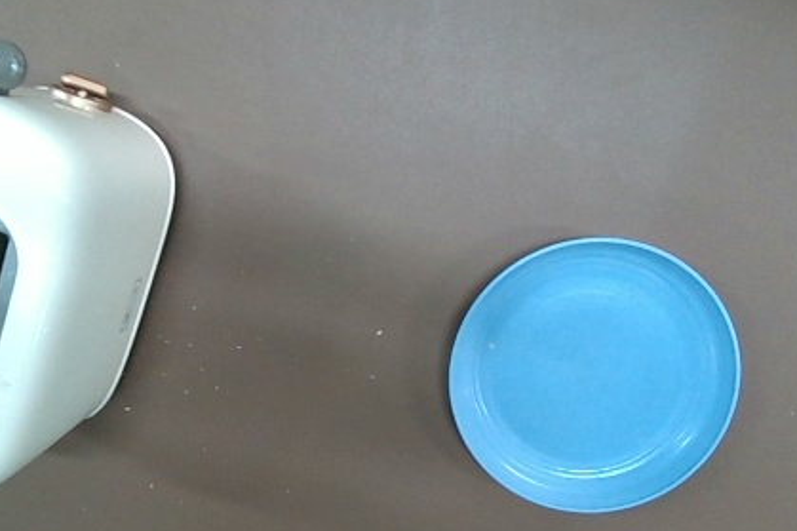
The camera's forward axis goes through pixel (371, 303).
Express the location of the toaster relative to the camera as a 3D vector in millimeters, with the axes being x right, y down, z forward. (-165, -55, 362)
